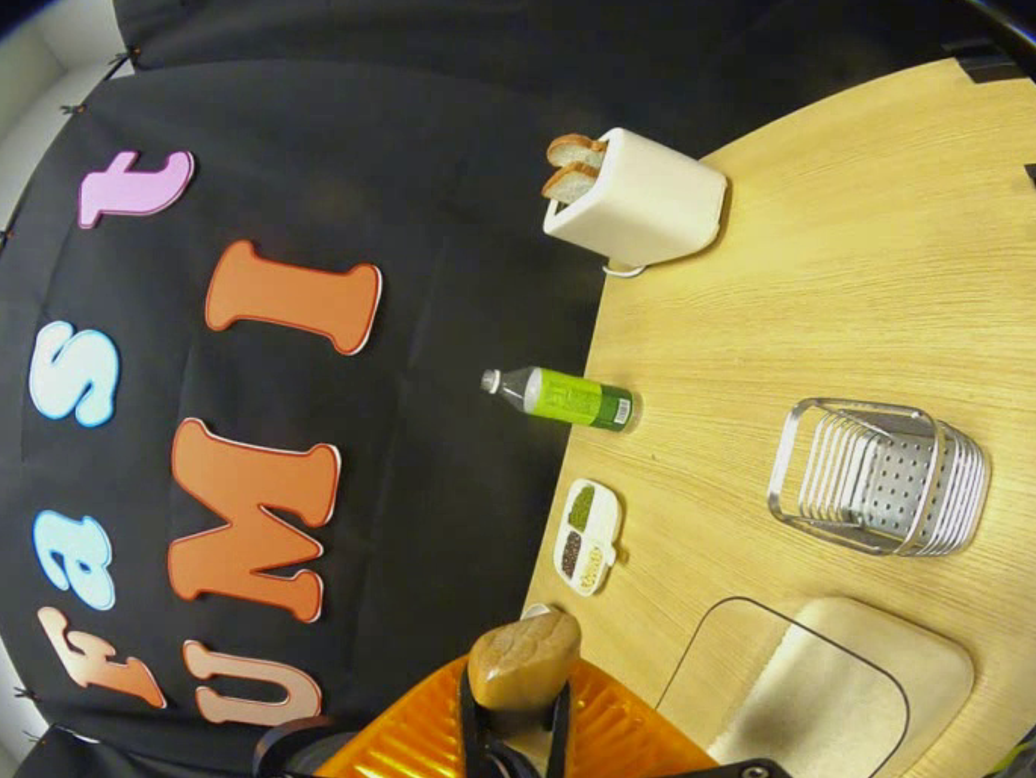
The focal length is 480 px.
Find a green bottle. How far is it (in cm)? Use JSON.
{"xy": [564, 397], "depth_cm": 54.6}
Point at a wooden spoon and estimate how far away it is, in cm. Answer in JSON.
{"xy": [522, 660], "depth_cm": 10.8}
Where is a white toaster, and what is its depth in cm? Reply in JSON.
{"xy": [640, 196], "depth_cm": 40.5}
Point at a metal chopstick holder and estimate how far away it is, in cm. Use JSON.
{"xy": [879, 476], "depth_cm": 24.6}
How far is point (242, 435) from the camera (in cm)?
69.6
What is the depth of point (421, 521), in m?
0.793
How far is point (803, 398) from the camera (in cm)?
32.7
